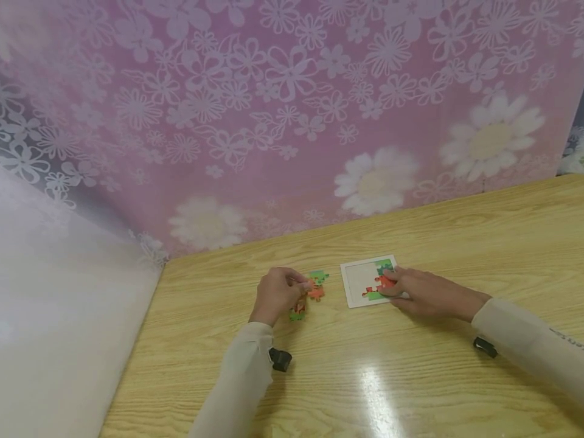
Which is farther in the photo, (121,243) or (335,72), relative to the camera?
(121,243)

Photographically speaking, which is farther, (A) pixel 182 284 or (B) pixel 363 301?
(A) pixel 182 284

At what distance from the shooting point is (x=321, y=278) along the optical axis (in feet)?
1.939

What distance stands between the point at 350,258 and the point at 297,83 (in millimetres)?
379

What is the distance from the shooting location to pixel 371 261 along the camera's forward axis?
587mm

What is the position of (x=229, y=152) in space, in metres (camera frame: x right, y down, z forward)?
(-0.115, -0.136, 0.545)

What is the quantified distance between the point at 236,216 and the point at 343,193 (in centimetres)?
24.7

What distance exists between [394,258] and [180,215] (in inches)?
18.72

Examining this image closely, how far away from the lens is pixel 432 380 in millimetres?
407

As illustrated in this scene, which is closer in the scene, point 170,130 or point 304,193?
point 170,130

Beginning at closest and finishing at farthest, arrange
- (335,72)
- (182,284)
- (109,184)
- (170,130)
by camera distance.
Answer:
1. (335,72)
2. (170,130)
3. (109,184)
4. (182,284)

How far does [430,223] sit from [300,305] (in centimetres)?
33.4

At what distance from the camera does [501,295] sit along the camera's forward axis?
464mm

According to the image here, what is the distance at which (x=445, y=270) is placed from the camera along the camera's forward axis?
0.527 m

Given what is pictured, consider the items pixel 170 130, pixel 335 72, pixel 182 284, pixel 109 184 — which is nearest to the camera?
pixel 335 72

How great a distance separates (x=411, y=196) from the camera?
25.12 inches

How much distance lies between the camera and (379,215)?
676 millimetres

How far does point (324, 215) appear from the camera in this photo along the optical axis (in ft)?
2.227

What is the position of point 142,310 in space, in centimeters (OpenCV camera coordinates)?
(-32.8, 22.2, 65.5)

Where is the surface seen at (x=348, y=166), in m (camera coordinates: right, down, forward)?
(0.114, -0.116, 0.578)

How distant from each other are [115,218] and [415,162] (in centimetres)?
63.4

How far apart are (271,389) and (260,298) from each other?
159mm

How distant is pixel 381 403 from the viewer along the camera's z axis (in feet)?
1.329
